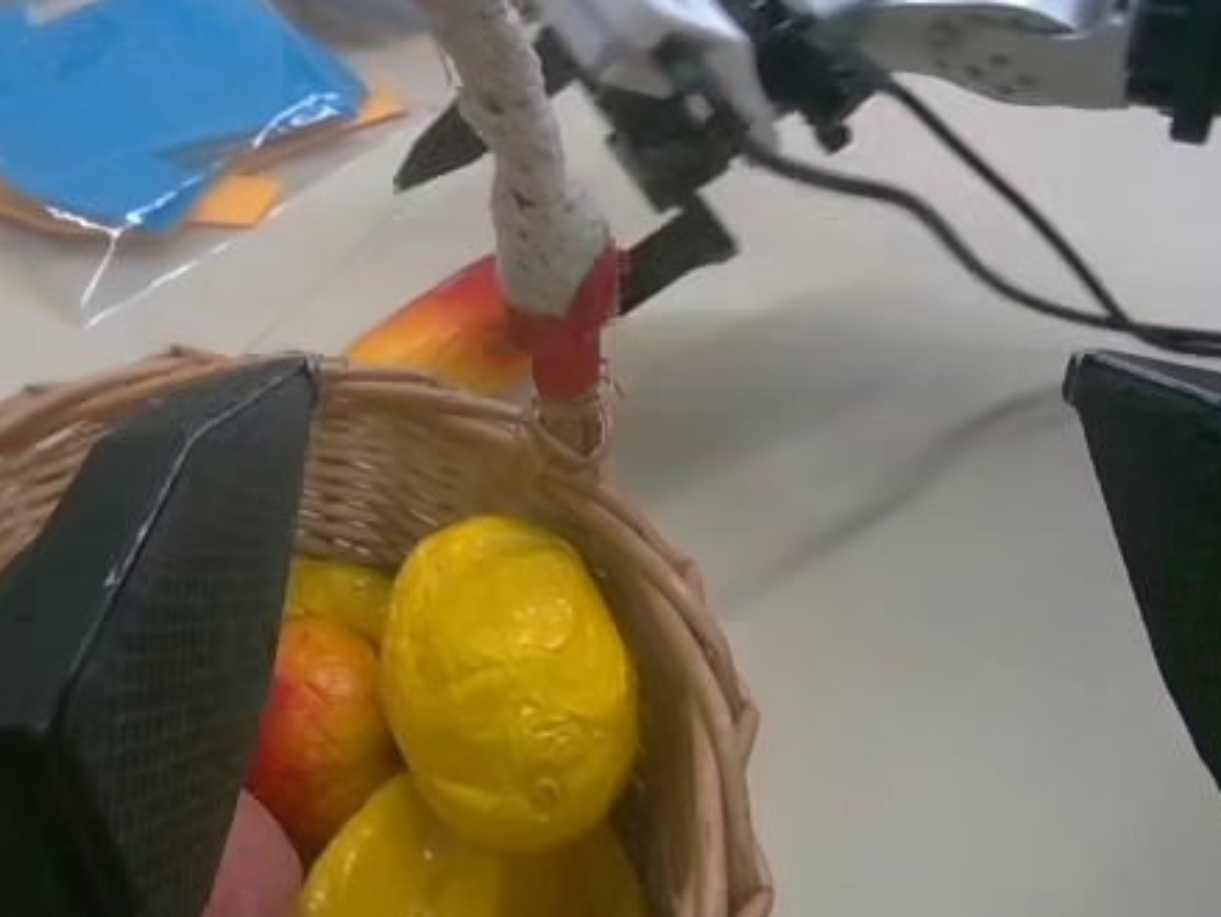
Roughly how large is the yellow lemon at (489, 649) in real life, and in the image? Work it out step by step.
Physical span ≈ 6.4 cm
Opposite edges: (433, 537), (581, 833)
Span in the image = √((581 − 433)² + (833 − 537)²) = 331 px
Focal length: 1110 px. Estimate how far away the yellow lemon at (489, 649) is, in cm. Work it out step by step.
Depth = focal length × physical span / span in the image = 1110 × 6.4 / 331 = 21.5 cm
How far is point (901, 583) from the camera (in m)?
0.345
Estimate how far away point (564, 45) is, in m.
0.306
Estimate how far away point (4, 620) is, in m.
0.062
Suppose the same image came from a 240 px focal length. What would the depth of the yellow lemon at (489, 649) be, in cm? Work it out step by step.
Depth = focal length × physical span / span in the image = 240 × 6.4 / 331 = 4.6 cm
